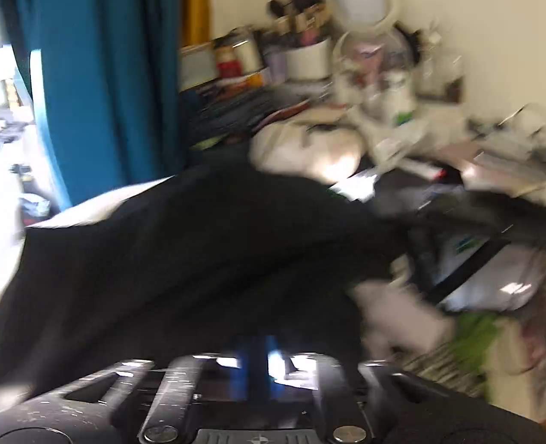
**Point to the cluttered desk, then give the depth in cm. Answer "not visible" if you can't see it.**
(400, 107), 67cm

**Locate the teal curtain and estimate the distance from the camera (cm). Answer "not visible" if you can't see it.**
(100, 86), 42cm

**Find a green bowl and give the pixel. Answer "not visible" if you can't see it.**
not visible

